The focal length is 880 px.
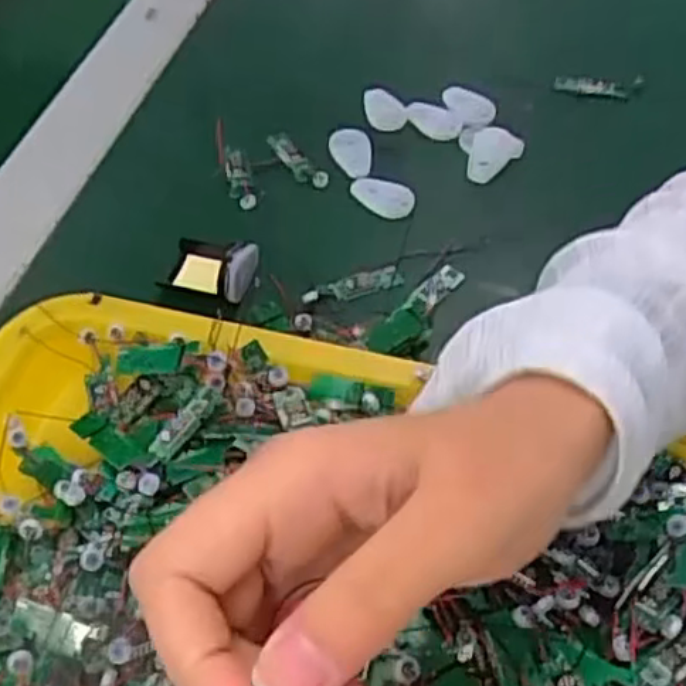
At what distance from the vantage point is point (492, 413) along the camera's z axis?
8.62 inches

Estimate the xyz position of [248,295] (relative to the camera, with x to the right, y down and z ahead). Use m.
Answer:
(-0.044, -0.020, 0.428)

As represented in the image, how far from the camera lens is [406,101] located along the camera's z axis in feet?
1.73

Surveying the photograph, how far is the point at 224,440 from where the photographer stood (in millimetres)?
340

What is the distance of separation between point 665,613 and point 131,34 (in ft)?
1.56

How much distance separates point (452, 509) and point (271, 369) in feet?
0.67

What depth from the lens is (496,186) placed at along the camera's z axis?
1.613 feet

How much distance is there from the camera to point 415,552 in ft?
0.55

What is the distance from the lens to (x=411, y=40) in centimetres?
70.8

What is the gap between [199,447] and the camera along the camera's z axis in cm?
34.3

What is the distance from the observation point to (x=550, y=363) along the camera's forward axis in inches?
9.24

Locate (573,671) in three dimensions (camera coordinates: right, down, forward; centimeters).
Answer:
(7.2, 10.4, 26.6)

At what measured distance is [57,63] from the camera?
138.4cm

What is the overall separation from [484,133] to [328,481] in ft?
1.21

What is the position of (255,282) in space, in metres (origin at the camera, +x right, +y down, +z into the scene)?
(-0.041, -0.027, 0.431)
